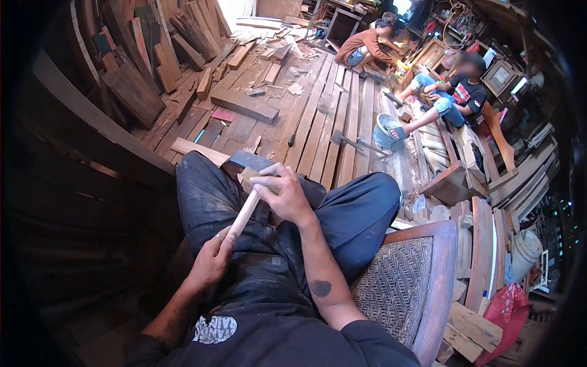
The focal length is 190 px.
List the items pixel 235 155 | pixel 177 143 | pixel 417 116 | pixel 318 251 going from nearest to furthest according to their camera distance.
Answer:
pixel 318 251 < pixel 235 155 < pixel 177 143 < pixel 417 116

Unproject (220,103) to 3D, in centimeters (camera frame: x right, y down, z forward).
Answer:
(-63.6, -64.3, 136.6)

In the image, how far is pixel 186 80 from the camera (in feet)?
4.554

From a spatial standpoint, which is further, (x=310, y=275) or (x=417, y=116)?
(x=417, y=116)

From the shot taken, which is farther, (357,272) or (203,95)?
(203,95)

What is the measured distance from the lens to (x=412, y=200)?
4.496ft

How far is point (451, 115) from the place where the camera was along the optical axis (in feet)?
4.213

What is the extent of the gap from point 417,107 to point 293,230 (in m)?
2.418

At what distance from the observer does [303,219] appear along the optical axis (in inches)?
14.81

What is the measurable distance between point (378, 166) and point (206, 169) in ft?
4.398

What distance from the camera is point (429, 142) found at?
64.39 inches

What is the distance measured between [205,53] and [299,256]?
7.081 ft

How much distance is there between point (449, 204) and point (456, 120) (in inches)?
34.99

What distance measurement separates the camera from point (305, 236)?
0.382 meters

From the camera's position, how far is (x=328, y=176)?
114.5 centimetres

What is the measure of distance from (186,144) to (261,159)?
3.040 feet

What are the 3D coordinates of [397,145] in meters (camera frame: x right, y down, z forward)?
(0.891, -0.327, 1.489)

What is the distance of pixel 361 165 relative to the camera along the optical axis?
1.308m

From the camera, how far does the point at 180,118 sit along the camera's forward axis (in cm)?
122.8

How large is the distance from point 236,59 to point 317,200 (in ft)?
6.015

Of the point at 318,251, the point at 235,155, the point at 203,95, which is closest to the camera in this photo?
the point at 318,251

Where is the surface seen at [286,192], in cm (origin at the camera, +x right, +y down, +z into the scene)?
(-2.2, 2.1, 38.0)

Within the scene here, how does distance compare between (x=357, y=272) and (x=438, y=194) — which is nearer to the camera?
(x=357, y=272)
